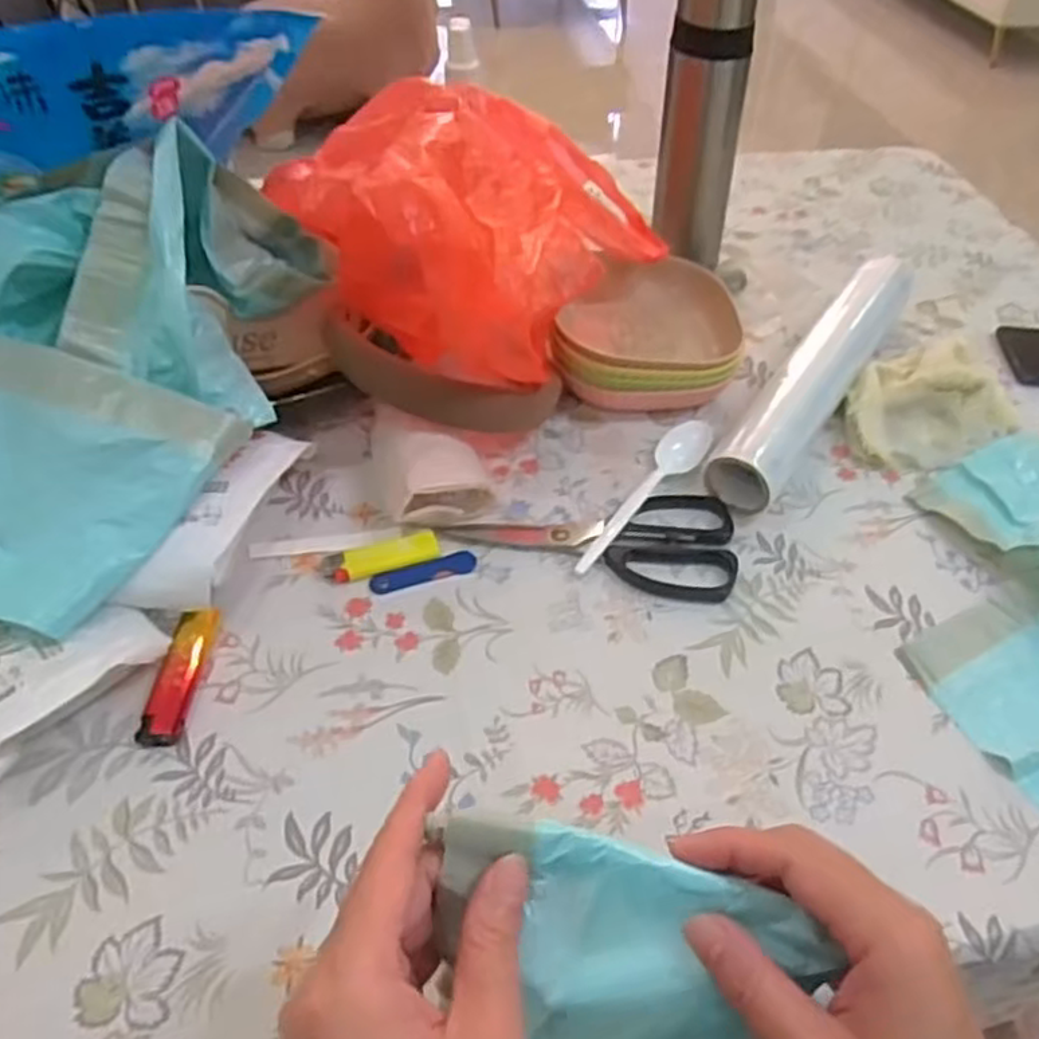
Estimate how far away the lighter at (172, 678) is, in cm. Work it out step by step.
Edge pixels: (202, 610), (154, 747)
Actual span across the line of sight ≈ 7.6 cm
Span in the image = √((202 - 154)² + (747 - 610)²) = 145 px
Focal length ≈ 860 px
Distance from the camera = focal length × actual span / span in the image = 860 × 7.6 / 145 = 45.1 cm
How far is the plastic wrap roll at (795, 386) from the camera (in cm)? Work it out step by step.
Edge pixels: (905, 265), (723, 503)
Actual span across the line of sight ≈ 22.4 cm
Span in the image = √((905 - 723)² + (503 - 265)²) = 300 px
Distance from the camera = focal length × actual span / span in the image = 860 × 22.4 / 300 = 64.2 cm
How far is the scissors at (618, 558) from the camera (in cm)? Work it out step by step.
Edge pixels: (455, 538), (732, 538)
Actual span across the line of sight ≈ 17.7 cm
Span in the image = 732 - 455 = 277 px
Distance from the camera = focal length × actual span / span in the image = 860 × 17.7 / 277 = 55.0 cm
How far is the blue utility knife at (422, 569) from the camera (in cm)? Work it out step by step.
Edge pixels: (368, 586), (477, 559)
Actual span across the line of sight ≈ 6.7 cm
Span in the image = √((477 - 368)² + (586 - 559)²) = 112 px
Distance from the camera = focal length × actual span / span in the image = 860 × 6.7 / 112 = 51.4 cm
